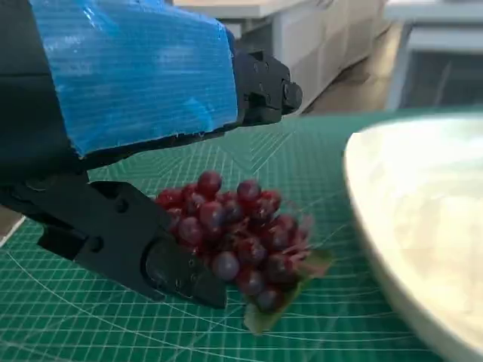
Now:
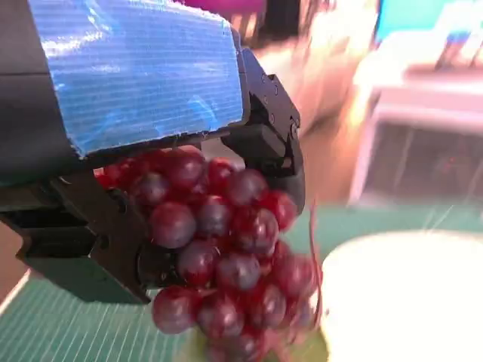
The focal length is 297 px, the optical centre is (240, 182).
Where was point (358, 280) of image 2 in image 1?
[390, 158]
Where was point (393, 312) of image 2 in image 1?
[429, 189]
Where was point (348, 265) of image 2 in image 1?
[380, 140]
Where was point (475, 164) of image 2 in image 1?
out of view
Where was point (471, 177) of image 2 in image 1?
out of view
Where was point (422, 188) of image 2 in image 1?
hidden
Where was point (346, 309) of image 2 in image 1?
[378, 184]
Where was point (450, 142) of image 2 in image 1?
out of view
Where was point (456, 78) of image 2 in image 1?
out of view
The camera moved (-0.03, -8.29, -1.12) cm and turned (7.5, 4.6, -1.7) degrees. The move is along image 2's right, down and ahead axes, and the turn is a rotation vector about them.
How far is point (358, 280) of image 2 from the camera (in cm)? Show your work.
In image 1: (390, 158)
Lens distortion: small
Without the rotation = (390, 158) rotated by (-7.5, -4.6, 1.7) degrees = (361, 201)
Parallax in y = 201 − 280 = -79 px
Pixels from centre = 201 − 182 = 19 px
Depth = (focal length × move down − pixels from centre × move ahead) / parallax = (297 × (-8.29) − 19 × (-1.12)) / (-79) = (-2462.13 − (-21.28)) / (-79) = -2440.85 / (-79) = 30.9 cm
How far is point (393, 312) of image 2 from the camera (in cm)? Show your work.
In image 1: (429, 189)
Lens distortion: small
Without the rotation = (429, 189) rotated by (-7.5, -4.6, 1.7) degrees = (398, 232)
Parallax in y = 232 − 312 = -80 px
Pixels from centre = 232 − 182 = 50 px
Depth = (focal length × move down − pixels from centre × move ahead) / parallax = (297 × (-8.29) − 50 × (-1.12)) / (-80) = (-2462.13 − (-56)) / (-80) = -2406.13 / (-80) = 30.1 cm
